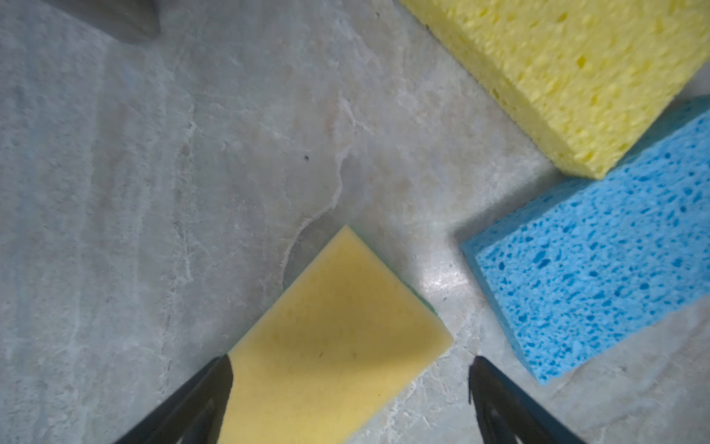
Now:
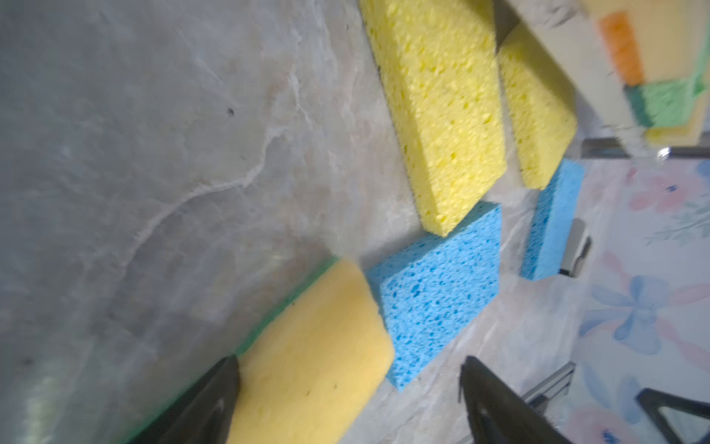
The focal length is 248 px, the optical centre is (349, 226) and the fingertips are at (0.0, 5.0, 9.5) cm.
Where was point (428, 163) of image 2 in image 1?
[531, 97]
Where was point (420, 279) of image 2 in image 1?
[545, 244]
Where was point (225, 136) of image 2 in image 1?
[309, 177]
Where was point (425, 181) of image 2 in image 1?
[537, 119]
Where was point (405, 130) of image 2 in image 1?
[484, 73]
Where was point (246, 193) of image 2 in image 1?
[336, 213]
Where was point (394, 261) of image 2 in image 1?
[500, 225]
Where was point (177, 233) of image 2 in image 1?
[301, 256]
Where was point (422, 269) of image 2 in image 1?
[546, 230]
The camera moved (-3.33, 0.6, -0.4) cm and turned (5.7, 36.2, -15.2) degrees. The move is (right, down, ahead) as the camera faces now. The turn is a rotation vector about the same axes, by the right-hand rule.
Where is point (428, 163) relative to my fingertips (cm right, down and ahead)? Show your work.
Match in image 1: (531, 97)
Lens distortion: small
Corrected for the turn = (531, 97) rotated by (-5.7, -36.2, 15.2) degrees = (365, 172)
Disparity in x = 365 - 428 = -63 px
Pixels from centre = 365 - 349 = 16 px
Depth = (focal length * move right - pixels from centre * move ahead) / disparity = (248 * (-3.33) - 16 * (-0.4)) / (-63) = (-825.84 - (-6.4)) / (-63) = -819.44 / (-63) = 13.0 cm
Right of the camera: about 4.1 cm
Down from the camera: about -3.1 cm
Offset = (right, down, depth) - fingertips = (4.1, -3.1, 13.0) - (0.0, 5.0, 9.5) = (4.1, -8.1, 3.5) cm
Would the fingertips close on that exact spot? no
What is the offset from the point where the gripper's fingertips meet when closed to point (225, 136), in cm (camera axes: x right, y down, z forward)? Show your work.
Match in image 1: (309, 177)
Lens distortion: small
Corrected for the turn = (309, 177) rotated by (-5.7, -36.2, 15.2) degrees = (124, 152)
Disparity in x = 124 - 225 = -101 px
Pixels from centre = 124 - 349 = -225 px
Depth = (focal length * move right - pixels from centre * move ahead) / disparity = (248 * (-3.33) - (-225) * (-0.4)) / (-101) = (-825.84 - 90) / (-101) = -915.84 / (-101) = 9.1 cm
Right of the camera: about -4.5 cm
Down from the camera: about -3.1 cm
Offset = (right, down, depth) - fingertips = (-4.5, -3.1, 9.1) - (0.0, 5.0, 9.5) = (-4.5, -8.1, -0.4) cm
Would the fingertips close on that exact spot? no
